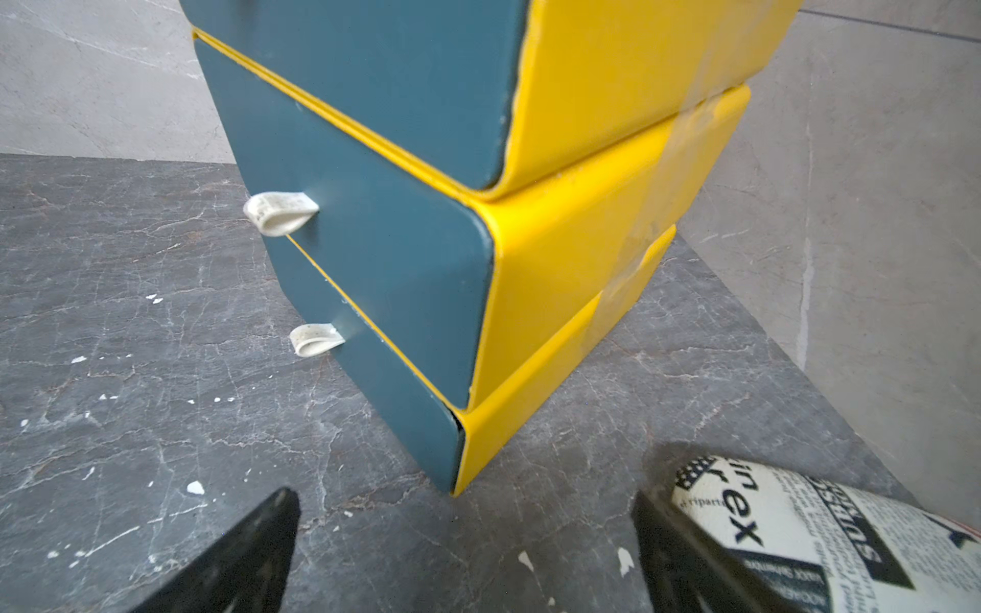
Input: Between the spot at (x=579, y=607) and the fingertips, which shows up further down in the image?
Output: the spot at (x=579, y=607)
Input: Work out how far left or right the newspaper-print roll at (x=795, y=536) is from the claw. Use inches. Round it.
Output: right 5 inches
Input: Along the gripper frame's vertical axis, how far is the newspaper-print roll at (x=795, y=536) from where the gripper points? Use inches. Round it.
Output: down 2 inches
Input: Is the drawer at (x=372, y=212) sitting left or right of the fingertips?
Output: left
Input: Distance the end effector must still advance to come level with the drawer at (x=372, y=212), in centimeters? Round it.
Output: 4 centimeters
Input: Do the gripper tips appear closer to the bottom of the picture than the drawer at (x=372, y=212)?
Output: yes
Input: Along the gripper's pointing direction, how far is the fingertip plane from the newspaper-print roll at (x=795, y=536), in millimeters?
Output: 28 millimeters
